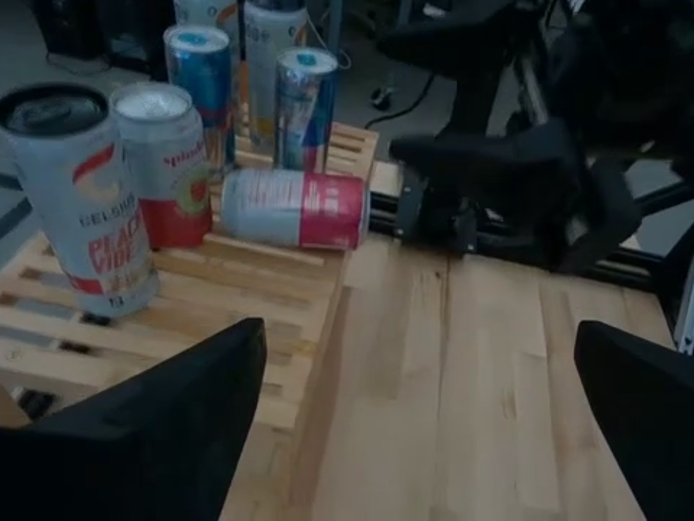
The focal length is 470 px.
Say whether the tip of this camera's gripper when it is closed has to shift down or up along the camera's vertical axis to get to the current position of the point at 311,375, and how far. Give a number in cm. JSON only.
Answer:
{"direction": "down", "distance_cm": 6.5}

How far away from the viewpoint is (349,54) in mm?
3309

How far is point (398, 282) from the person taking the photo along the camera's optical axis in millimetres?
647

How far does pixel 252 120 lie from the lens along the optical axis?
50.6cm

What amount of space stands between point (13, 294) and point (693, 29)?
0.452 m

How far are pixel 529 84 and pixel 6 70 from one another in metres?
3.140

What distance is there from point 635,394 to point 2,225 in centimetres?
219.7

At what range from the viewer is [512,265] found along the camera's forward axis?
696 millimetres

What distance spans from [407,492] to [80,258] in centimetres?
35.1

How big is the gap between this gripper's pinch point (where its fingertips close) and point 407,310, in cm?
51.1

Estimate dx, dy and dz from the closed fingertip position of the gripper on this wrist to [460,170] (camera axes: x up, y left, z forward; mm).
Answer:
(63, -34, 111)

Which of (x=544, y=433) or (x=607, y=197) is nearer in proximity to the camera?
(x=607, y=197)

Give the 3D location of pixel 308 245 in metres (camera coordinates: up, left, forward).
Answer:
(0.013, 0.033, 0.419)

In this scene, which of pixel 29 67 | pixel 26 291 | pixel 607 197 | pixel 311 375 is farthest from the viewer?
pixel 29 67

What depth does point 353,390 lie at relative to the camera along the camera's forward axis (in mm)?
525

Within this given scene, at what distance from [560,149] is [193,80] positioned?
322mm

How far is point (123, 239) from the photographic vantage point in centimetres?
32.0

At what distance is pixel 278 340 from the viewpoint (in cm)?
36.3

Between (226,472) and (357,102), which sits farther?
(357,102)

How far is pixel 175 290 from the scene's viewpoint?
15.23 inches

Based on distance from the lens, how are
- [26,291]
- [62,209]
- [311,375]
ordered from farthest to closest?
1. [26,291]
2. [311,375]
3. [62,209]

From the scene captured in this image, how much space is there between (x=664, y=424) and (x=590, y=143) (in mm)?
194

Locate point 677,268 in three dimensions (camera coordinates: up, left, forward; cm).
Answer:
(-1.2, -49.1, 64.9)

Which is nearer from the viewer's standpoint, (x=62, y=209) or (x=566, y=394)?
(x=62, y=209)

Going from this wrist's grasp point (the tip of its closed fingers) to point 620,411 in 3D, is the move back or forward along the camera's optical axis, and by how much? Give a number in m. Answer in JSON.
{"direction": "back", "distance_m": 0.022}

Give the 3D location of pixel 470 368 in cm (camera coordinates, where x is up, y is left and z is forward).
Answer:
(-13.2, -15.1, 56.0)

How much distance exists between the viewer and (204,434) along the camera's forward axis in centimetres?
7.8
